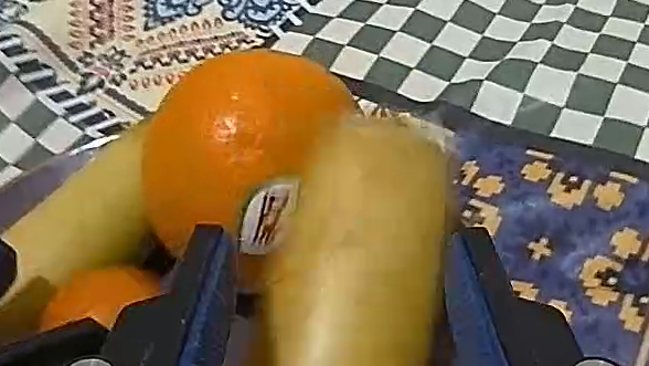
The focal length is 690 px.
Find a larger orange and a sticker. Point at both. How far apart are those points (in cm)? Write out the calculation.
Larger orange: at (234, 131), depth ≈ 16.9 cm
Sticker: at (272, 206), depth ≈ 16.1 cm
Difference across the image ≈ 2.0 cm
Depth difference = 16.9 - 16.1 = 0.8 cm
Total distance = √(difference across the image² + depth difference²) = √(2.0² + 0.8²) = 2.2 cm
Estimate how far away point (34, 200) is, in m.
0.219
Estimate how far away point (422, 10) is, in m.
0.276
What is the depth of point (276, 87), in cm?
17.6
